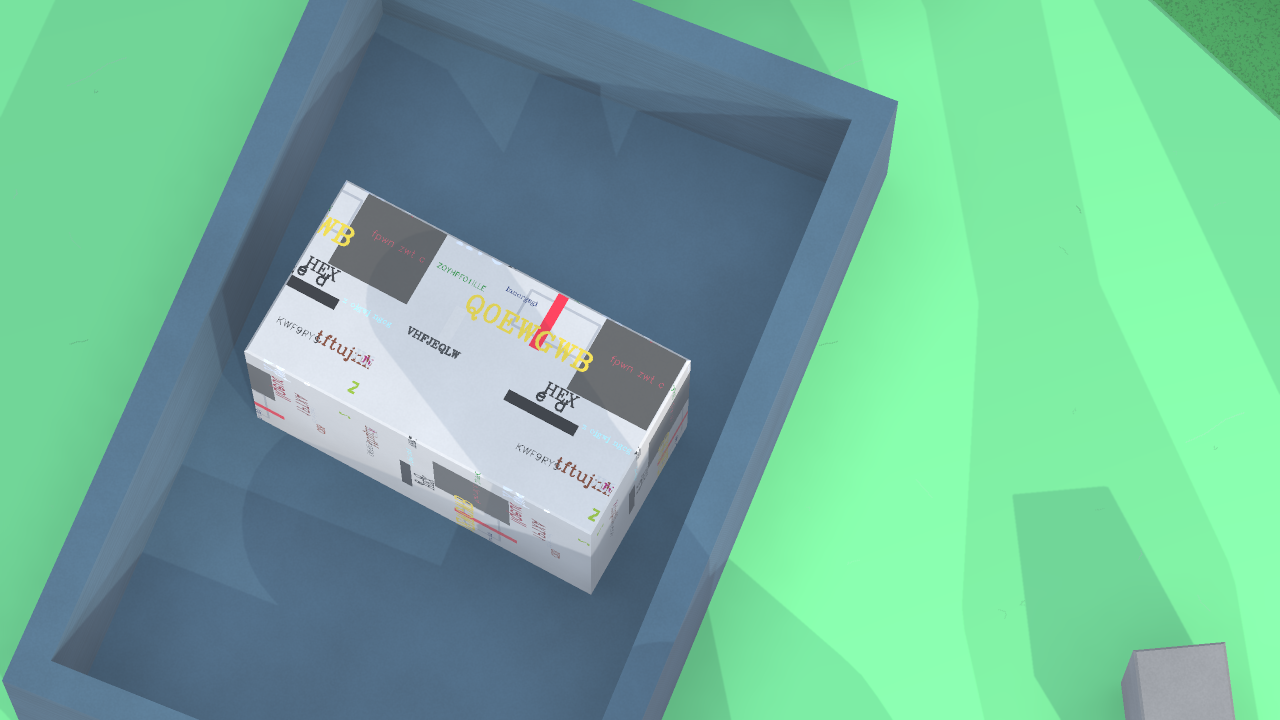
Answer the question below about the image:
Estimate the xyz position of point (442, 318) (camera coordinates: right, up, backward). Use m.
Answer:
(-0.066, 0.014, -1.832)

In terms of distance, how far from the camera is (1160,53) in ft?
6.393

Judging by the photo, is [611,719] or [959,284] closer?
[611,719]

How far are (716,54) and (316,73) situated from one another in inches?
5.38

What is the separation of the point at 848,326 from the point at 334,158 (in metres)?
0.191

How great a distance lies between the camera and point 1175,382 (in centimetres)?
191.2

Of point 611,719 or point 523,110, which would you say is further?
point 523,110

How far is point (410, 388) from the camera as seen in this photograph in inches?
71.83

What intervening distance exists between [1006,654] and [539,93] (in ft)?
0.853

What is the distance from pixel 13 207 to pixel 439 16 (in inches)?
6.47

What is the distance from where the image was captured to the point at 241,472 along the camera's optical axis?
74.66 inches

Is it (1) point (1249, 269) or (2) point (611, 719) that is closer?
(2) point (611, 719)

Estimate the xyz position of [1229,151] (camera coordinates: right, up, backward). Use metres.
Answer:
(0.209, 0.074, -1.938)

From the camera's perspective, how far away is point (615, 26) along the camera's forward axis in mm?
1870

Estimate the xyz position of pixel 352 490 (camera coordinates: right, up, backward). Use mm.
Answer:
(-100, -45, -1895)

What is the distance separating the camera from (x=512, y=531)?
1.861 metres

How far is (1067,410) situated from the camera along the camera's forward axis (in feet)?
6.262

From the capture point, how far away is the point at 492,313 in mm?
1832

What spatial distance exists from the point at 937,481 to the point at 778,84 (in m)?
0.152

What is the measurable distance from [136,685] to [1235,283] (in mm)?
409

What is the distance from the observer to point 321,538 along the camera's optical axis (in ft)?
6.199
